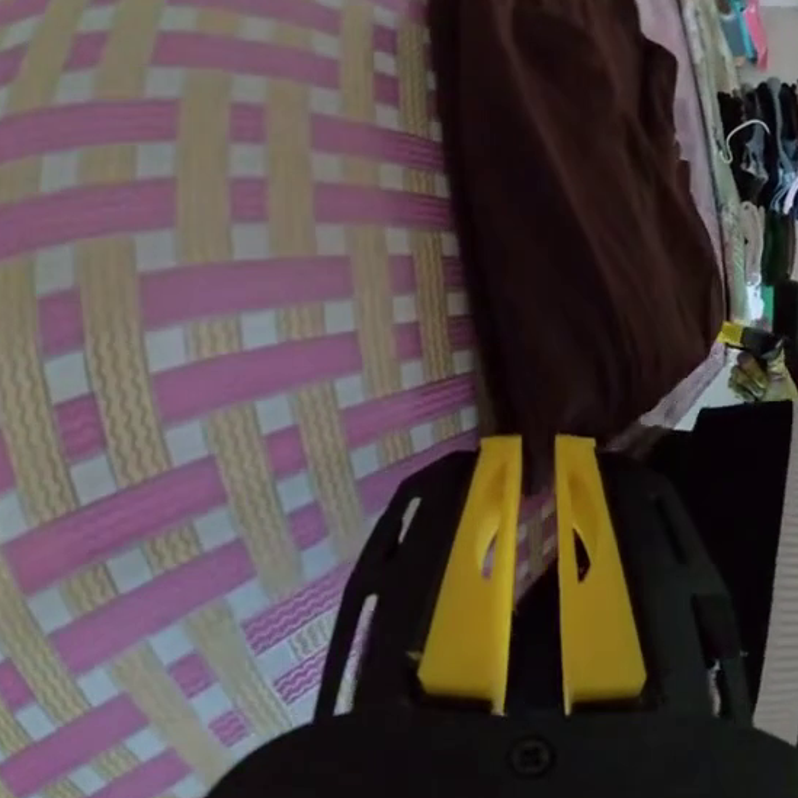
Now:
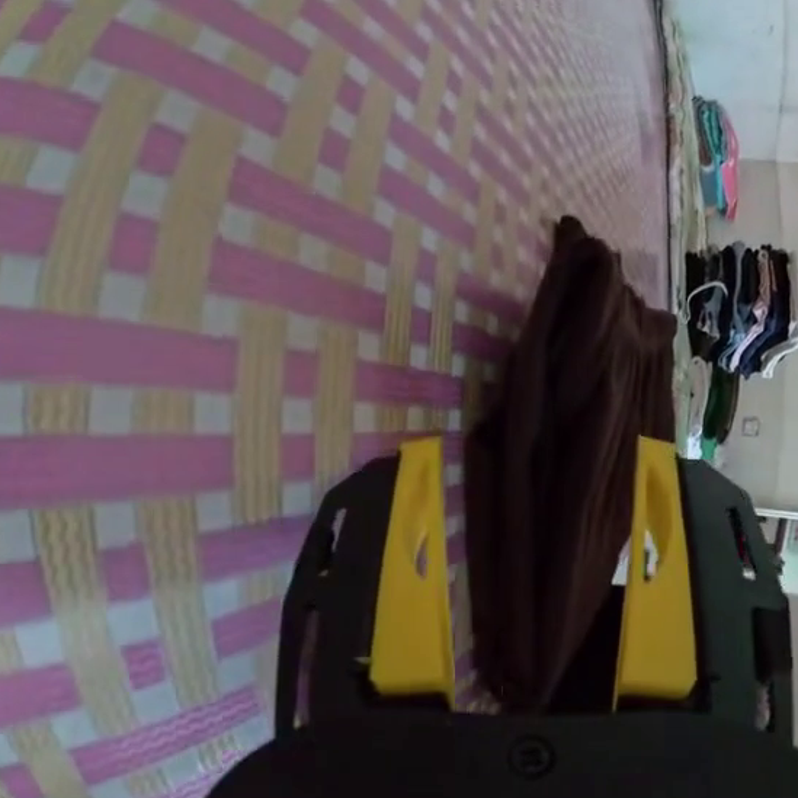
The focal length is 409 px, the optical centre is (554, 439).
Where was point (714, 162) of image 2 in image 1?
[734, 10]
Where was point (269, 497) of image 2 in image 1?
[223, 234]
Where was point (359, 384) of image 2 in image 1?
[324, 132]
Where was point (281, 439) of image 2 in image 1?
[235, 178]
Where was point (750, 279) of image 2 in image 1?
[791, 114]
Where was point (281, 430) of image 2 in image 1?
[235, 170]
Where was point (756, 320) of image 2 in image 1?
out of view
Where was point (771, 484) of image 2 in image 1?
out of view
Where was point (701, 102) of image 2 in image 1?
out of view
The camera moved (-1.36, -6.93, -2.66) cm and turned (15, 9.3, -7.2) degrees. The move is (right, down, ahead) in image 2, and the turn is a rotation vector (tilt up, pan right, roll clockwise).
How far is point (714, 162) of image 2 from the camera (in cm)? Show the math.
Same point in image 1: (734, 10)
Lens distortion: too large to triangulate
Depth ≈ 174.6 cm
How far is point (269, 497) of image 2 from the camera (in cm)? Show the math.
Same point in image 1: (223, 234)
Lens distortion: too large to triangulate
Depth ≈ 11.3 cm
